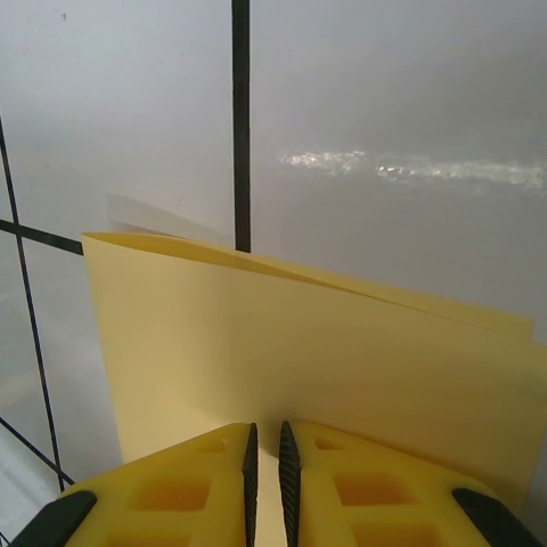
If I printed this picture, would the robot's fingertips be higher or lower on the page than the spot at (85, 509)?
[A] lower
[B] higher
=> B
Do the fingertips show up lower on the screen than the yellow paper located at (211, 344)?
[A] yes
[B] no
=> A
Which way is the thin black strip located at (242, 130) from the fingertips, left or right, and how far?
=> Left: 0.6 cm
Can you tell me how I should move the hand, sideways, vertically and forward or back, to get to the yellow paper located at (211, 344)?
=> Left: 1.3 cm; up: 1.6 cm; forward: 1.3 cm
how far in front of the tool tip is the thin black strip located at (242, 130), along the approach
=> 1.6 cm
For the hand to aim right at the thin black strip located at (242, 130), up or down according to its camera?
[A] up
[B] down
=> A
